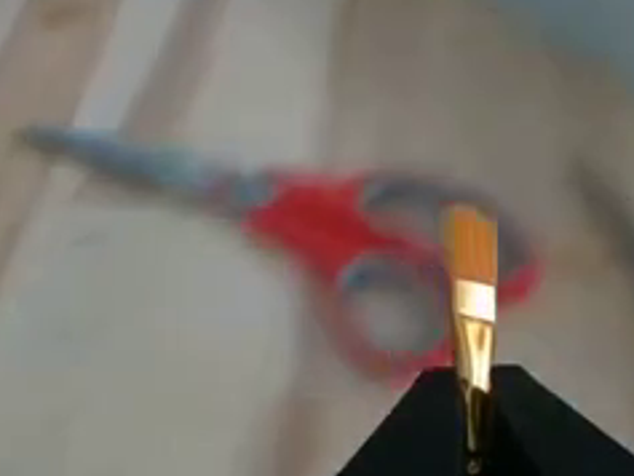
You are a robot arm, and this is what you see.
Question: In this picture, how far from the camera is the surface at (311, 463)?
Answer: I'd say 254 millimetres.

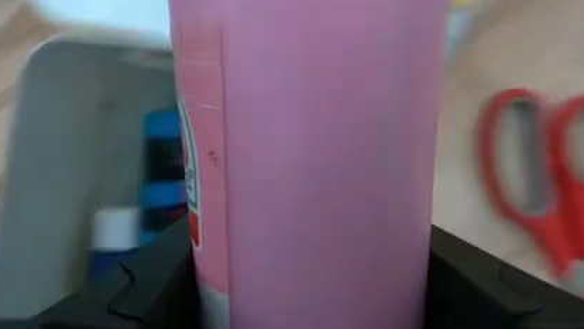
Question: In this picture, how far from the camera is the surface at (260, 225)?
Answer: I'd say 66 millimetres.

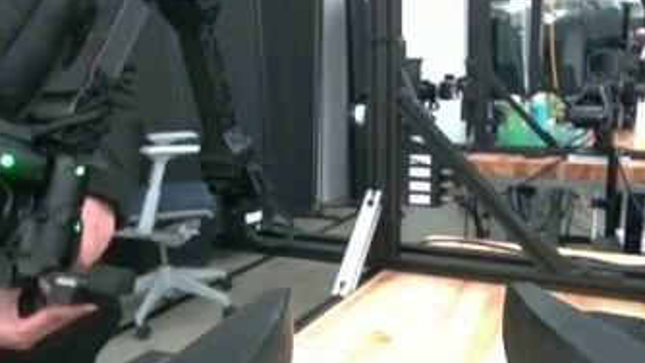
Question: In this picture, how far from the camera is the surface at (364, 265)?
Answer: I'd say 838 millimetres.

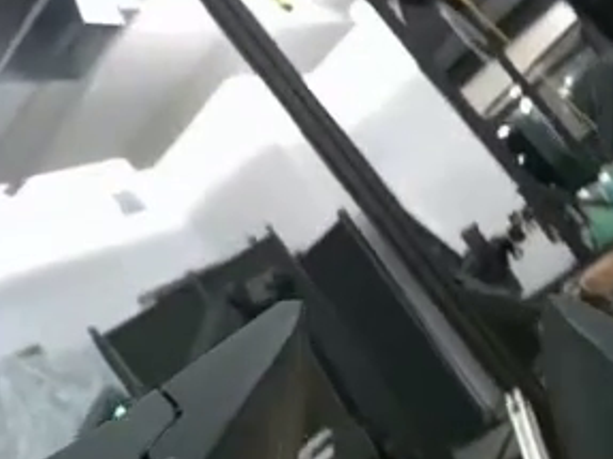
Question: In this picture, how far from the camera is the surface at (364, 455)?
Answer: I'd say 916 millimetres.

